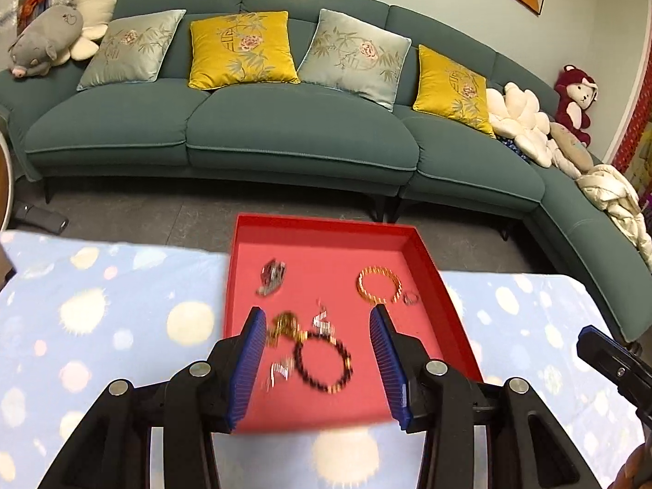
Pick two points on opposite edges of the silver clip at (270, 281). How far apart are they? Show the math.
Physical size ≈ 4.4 cm
Opposite edges: (267, 296), (276, 259)
Size in the image = sqrt((276 - 267)^2 + (296 - 259)^2) = 38 px
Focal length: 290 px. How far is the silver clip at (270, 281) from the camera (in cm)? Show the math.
Depth = focal length * physical size / size in the image = 290 * 4.4 / 38 = 33.6 cm
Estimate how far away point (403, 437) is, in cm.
22.1
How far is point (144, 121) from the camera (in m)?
0.663
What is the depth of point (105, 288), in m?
0.262
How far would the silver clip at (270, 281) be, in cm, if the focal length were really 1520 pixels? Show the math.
Depth = focal length * physical size / size in the image = 1520 * 4.4 / 38 = 176.0 cm
